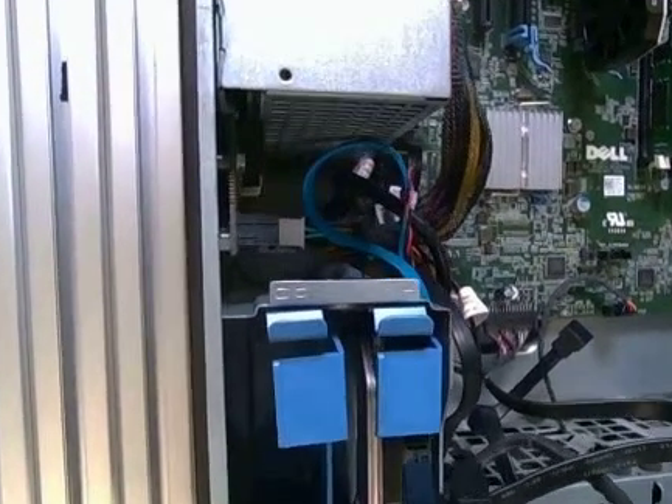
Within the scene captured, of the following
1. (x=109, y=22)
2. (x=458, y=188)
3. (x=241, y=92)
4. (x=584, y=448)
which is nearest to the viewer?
(x=241, y=92)

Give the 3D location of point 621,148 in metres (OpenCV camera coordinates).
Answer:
(0.160, -0.058, 0.334)

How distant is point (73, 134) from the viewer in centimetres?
31.6

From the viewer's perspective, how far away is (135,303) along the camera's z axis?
1.048 ft

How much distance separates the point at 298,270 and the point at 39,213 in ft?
0.520

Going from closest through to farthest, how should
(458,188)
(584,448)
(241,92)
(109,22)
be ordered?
(241,92), (458,188), (584,448), (109,22)

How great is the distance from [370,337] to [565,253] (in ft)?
0.626

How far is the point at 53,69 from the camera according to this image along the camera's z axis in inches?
12.39

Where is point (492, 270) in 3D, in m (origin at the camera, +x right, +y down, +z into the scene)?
(0.085, 0.010, 0.326)

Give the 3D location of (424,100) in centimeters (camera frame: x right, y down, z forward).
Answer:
(2.5, -4.2, 17.2)

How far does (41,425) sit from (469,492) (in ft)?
0.828

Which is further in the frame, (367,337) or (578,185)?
(578,185)

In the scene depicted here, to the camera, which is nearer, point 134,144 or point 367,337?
point 367,337

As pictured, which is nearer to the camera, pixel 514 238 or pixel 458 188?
pixel 458 188

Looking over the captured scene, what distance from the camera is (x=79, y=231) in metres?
0.316

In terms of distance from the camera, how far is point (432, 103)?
174mm

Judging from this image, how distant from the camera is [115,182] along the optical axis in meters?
0.319

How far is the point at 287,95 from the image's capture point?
0.167 metres

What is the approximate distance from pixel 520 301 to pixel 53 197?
0.802 ft

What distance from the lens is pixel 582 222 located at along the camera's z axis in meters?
0.333

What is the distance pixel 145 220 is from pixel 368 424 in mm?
186

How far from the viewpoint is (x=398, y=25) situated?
16.9 centimetres

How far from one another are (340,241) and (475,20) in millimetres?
158
